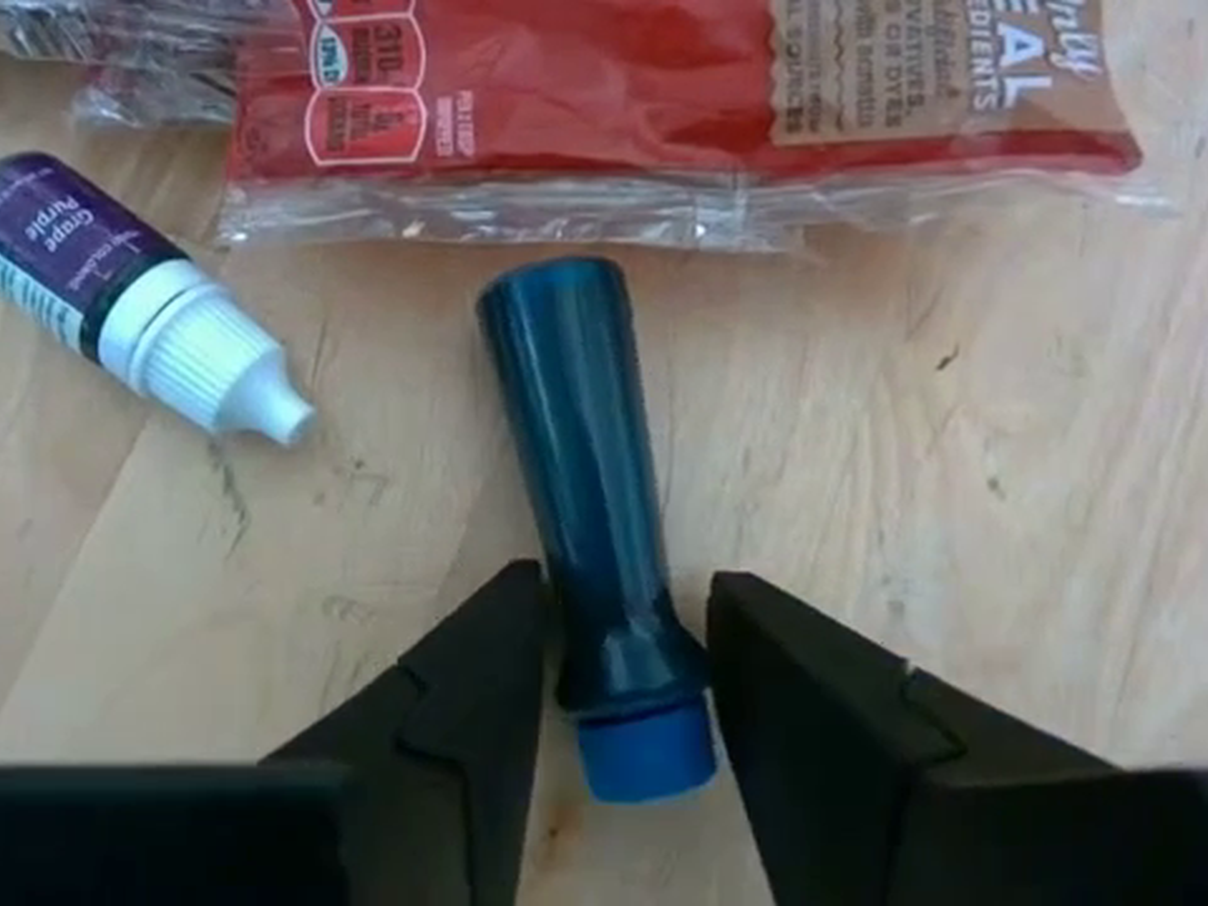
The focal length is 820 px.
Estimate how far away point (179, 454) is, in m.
0.098
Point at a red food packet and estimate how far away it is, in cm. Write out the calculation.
Pixel: (665, 101)
Edges: (235, 124), (1126, 124)
Size in the image = 1126 − 235 = 891 px
Physical size ≈ 10.0 cm
Depth = focal length × physical size / size in the image = 820 × 10.0 / 891 = 9.2 cm
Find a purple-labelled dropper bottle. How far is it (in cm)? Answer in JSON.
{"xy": [111, 288], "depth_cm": 9.1}
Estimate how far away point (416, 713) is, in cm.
6.5
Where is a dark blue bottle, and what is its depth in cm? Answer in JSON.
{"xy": [585, 454], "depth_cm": 9.1}
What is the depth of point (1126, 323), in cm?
11.2
